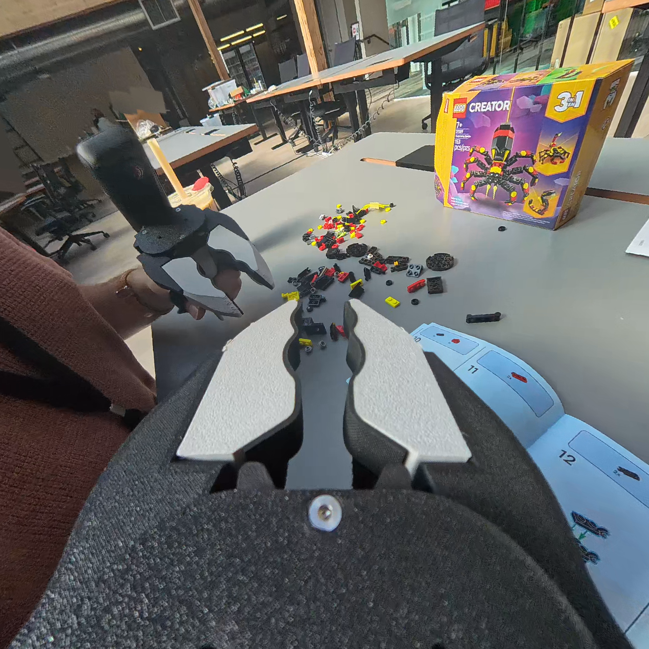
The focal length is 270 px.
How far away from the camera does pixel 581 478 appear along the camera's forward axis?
164mm

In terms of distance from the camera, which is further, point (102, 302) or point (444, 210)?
point (444, 210)

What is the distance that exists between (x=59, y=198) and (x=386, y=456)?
580.2 centimetres

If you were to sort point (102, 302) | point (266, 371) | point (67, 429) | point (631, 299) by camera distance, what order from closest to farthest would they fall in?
point (266, 371) → point (67, 429) → point (631, 299) → point (102, 302)

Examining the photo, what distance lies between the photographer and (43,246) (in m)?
4.126

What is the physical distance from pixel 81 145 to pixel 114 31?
7802mm

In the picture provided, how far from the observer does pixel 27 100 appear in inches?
186.43

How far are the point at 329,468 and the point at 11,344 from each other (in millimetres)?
259

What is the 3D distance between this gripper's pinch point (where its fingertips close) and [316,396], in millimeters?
141

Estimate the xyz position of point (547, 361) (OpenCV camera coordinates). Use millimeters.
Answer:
(181, 30, 220)

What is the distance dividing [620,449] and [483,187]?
0.324m

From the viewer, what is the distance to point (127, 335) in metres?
0.366

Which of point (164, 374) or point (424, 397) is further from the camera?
point (164, 374)

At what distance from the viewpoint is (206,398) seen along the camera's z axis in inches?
2.98

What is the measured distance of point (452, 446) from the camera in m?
0.065

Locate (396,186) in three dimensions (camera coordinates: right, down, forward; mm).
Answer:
(141, -270, 533)

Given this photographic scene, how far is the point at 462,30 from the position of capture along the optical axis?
194.7 centimetres

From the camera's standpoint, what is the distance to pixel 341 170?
27.35 inches

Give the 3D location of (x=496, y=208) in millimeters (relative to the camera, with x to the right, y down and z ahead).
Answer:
(228, -154, 361)

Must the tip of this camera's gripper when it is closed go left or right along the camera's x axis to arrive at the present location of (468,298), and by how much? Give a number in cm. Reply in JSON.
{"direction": "right", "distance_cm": 15.3}

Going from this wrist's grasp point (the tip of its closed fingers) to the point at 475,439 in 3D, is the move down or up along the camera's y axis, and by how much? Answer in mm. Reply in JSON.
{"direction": "down", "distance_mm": 38}

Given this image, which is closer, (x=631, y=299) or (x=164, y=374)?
(x=631, y=299)

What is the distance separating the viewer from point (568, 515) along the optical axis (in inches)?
6.11

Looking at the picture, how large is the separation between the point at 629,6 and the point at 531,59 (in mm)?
3233

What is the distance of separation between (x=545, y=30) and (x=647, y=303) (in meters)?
4.835

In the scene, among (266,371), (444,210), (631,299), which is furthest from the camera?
(444,210)

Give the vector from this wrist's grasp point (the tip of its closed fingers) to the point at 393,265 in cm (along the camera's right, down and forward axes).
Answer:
(9.3, -6.9, 22.0)
